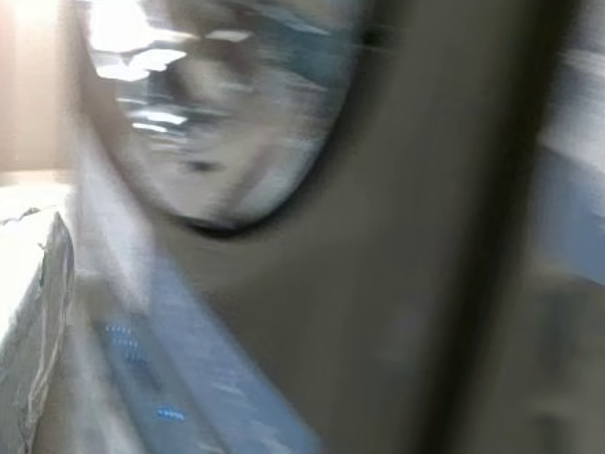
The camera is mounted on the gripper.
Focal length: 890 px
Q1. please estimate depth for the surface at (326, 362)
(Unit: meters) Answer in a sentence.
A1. The estimated depth of the surface at (326, 362) from the camera is 0.542 meters.

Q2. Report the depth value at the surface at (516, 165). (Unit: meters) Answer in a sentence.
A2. In this image, the depth of the surface at (516, 165) is roughly 0.440 meters.

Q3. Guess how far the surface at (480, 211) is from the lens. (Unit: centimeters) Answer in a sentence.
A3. Measured from the camera, the surface at (480, 211) is 45.4 centimeters away.

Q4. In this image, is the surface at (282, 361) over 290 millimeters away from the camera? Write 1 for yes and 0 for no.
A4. 1

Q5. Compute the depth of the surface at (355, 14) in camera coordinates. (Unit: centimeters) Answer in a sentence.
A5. The range from the camera to the surface at (355, 14) is 46.8 centimeters.

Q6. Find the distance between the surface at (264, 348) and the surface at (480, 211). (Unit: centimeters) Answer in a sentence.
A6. The 3D distance between the surface at (264, 348) and the surface at (480, 211) comes to 21.2 centimeters.

